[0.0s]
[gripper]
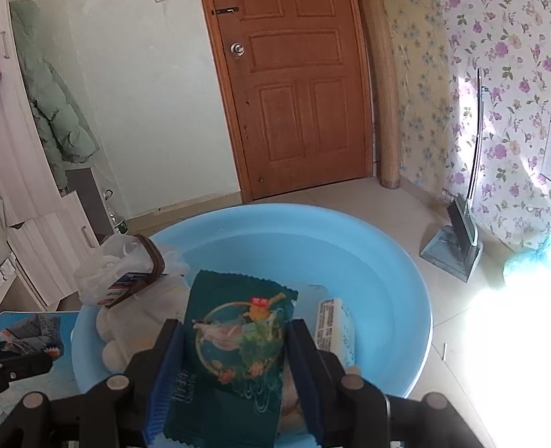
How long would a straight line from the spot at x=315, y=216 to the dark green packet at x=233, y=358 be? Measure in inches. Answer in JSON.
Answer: {"result_in": 7.7}
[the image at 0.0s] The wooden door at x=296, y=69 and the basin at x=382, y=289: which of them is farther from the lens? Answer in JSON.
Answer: {"result": "wooden door"}
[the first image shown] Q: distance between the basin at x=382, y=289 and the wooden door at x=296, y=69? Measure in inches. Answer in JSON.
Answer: {"result_in": 60.3}
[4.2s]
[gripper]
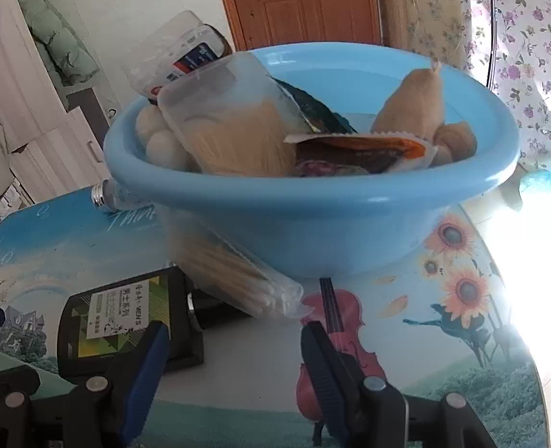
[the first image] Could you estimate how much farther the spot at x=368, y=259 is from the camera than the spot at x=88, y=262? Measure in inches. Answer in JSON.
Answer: {"result_in": 3.0}
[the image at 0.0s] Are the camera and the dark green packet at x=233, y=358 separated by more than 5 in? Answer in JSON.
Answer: {"result": false}
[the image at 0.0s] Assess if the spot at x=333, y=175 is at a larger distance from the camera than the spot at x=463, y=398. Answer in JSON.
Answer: {"result": true}
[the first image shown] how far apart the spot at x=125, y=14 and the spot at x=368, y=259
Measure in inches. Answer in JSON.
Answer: {"result_in": 62.2}
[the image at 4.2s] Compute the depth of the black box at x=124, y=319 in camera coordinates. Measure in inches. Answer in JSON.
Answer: {"result_in": 5.5}
